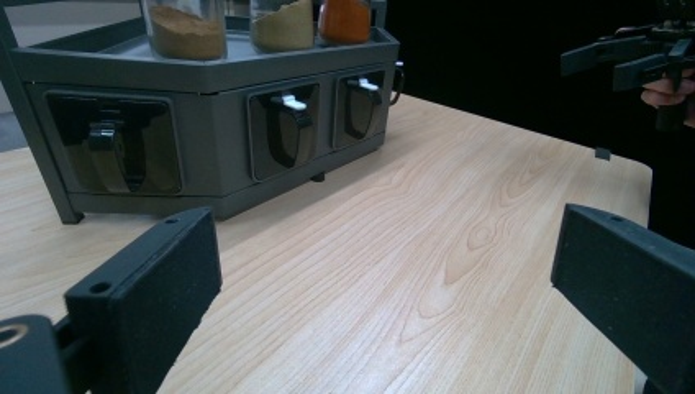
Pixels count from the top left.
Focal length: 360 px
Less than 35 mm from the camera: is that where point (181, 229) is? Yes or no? no
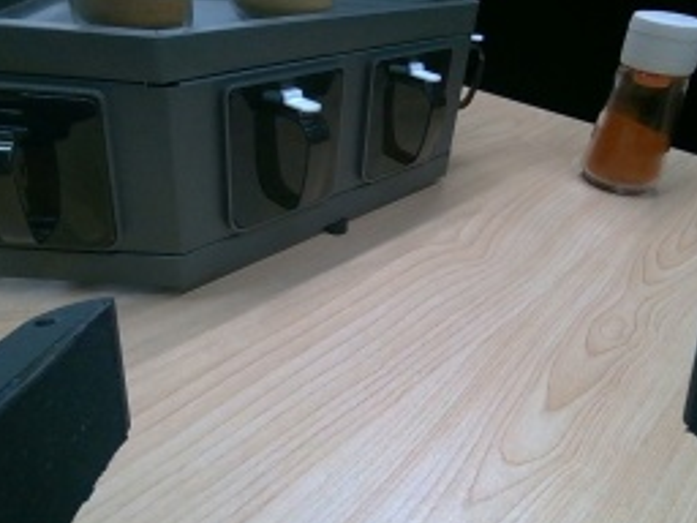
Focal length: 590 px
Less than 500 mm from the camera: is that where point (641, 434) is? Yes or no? yes
